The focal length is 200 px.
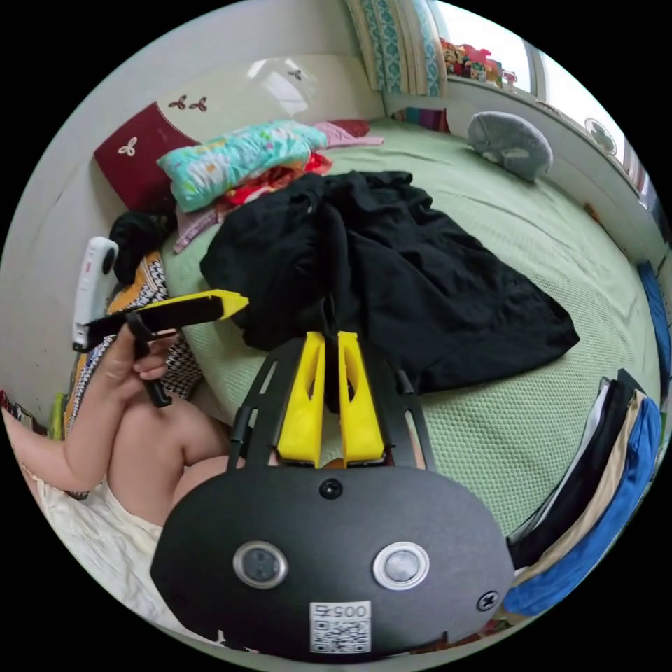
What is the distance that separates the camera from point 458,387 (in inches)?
7.10

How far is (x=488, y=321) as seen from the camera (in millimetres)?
196

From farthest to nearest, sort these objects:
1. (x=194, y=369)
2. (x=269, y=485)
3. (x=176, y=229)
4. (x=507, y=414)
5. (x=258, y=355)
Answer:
(x=194, y=369) → (x=176, y=229) → (x=258, y=355) → (x=507, y=414) → (x=269, y=485)

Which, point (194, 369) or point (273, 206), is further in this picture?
point (194, 369)

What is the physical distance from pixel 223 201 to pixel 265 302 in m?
0.420

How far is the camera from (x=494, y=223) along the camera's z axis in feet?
0.860

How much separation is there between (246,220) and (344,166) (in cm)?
38.0

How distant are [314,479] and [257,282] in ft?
0.796

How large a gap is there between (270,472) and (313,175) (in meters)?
0.499

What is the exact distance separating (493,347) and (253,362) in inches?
11.92

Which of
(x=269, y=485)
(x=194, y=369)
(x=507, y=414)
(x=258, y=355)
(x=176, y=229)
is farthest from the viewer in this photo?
(x=194, y=369)

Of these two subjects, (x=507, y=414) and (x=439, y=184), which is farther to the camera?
(x=439, y=184)

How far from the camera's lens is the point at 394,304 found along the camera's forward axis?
7.97 inches

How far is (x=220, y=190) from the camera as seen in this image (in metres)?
0.350

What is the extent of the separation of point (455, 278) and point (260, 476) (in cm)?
27.1

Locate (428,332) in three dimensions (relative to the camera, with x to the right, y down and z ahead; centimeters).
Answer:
(10.0, -0.8, 20.1)

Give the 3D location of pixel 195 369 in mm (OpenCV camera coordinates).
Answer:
(-533, 111, 615)

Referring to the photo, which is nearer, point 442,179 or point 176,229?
point 442,179

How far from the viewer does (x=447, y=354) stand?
194 millimetres

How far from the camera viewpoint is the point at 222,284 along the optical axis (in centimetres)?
26.9

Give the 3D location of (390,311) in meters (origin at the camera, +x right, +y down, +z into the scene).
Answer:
(0.056, -0.030, 0.203)

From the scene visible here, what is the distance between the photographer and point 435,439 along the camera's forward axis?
169mm

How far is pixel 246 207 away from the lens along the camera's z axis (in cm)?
29.9
